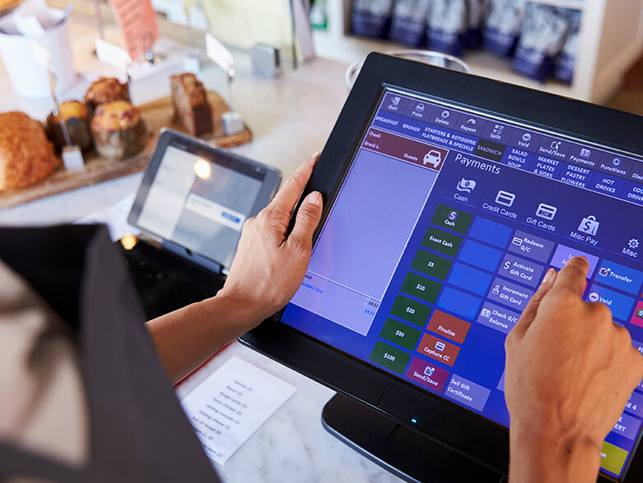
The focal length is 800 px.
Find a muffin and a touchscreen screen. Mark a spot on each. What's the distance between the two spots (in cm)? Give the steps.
Muffin: pixel (117, 130), depth: about 105.2 cm
Touchscreen screen: pixel (495, 248), depth: about 63.7 cm
Offset across the image: about 42.9 cm
Depth offset = 105.2 - 63.7 = 41.5 cm
Total distance = sqrt(offset across the image^2 + depth offset^2) = sqrt(42.9^2 + 41.5^2) = 59.7 cm
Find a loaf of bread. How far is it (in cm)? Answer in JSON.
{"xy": [10, 151], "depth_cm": 101.8}
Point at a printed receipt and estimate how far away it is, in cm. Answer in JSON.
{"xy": [233, 406], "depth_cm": 76.2}
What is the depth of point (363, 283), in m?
0.682
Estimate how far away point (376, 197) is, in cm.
69.1
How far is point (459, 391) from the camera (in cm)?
63.5
